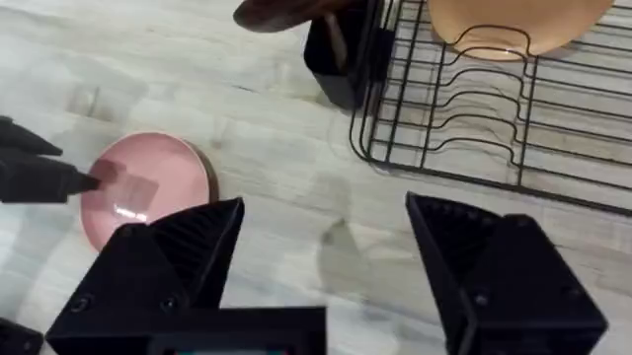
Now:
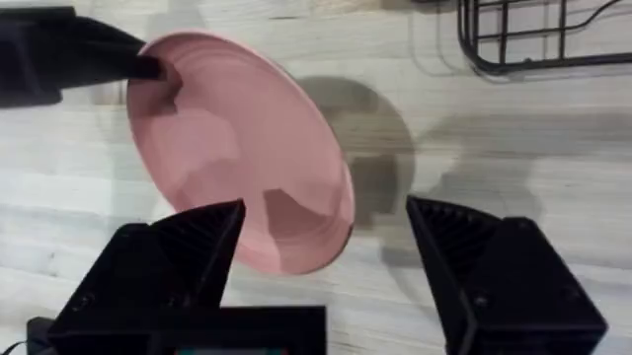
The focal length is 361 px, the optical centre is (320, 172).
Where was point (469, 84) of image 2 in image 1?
[362, 170]
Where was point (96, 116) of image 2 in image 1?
[60, 121]
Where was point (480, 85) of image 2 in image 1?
[370, 172]
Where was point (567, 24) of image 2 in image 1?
[428, 146]
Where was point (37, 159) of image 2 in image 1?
out of view
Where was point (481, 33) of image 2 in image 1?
[377, 137]
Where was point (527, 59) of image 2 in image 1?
[402, 163]
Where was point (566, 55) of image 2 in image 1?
[424, 166]
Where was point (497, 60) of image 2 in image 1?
[383, 159]
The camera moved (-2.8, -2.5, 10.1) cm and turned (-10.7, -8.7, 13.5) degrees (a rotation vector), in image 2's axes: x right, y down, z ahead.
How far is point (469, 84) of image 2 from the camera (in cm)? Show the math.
Same point in image 1: (362, 170)
Lens distortion: small
With the camera's turn undone = (362, 170) rotated by (10.7, 8.7, -13.5) degrees = (410, 84)
Shift in x = 410 - 469 = -59 px
Pixels from centre = 410 - 320 = 90 px
Depth = (focal length · move right - pixels from centre · move ahead) / shift = (361 · (-2.8) - 90 · 10.1) / (-59) = (-1010.8 - 909) / (-59) = -1919.8 / (-59) = 32.5 cm
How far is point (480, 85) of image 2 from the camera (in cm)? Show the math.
Same point in image 1: (370, 172)
Lens distortion: small
With the camera's turn undone = (370, 172) rotated by (10.7, 8.7, -13.5) degrees = (419, 84)
Shift in x = 419 - 480 = -61 px
Pixels from centre = 419 - 320 = 99 px
Depth = (focal length · move right - pixels from centre · move ahead) / shift = (361 · (-2.8) - 99 · 10.1) / (-61) = (-1010.8 - 999.9) / (-61) = -2010.7 / (-61) = 33.0 cm
